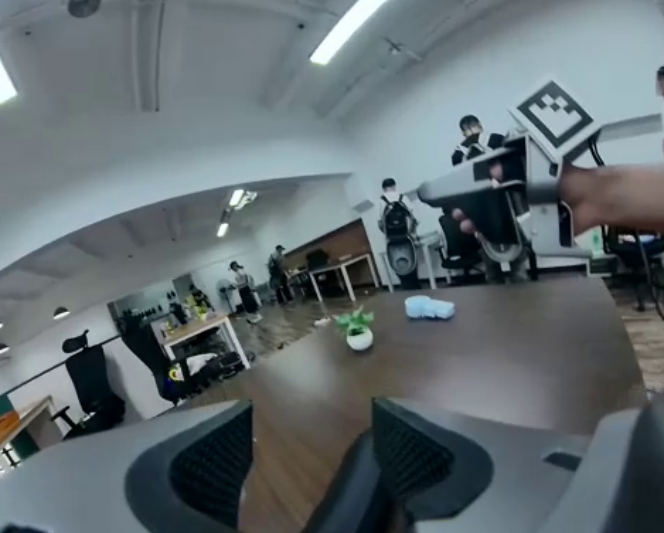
Q1. Camera-to-point at (293,386) range?
Options: 41.8 centimeters | 91.8 centimeters
A1. 41.8 centimeters

Q2. Note to self: check how much farther the point at (207,227) is from the camera than the point at (337,336).
Options: 416.6 centimeters | 756.1 centimeters
A2. 416.6 centimeters

Q3. I'd like the distance from the camera to the point at (494,384).
Options: 12.4 centimeters | 35.0 centimeters | 17.5 centimeters | 24.7 centimeters
A3. 24.7 centimeters

Q4. Estimate the camera's range to the point at (262,237).
Options: 335.6 centimeters | 565.8 centimeters
A4. 565.8 centimeters

Q5. From the camera's viewpoint, is the point at (298,245) closer in than the point at (336,360)?
Options: No | Yes
A5. No

Q6. Distance between the point at (298,245) and the point at (337,336) please
Options: 308.0 centimeters | 173.3 centimeters | 547.4 centimeters
A6. 547.4 centimeters

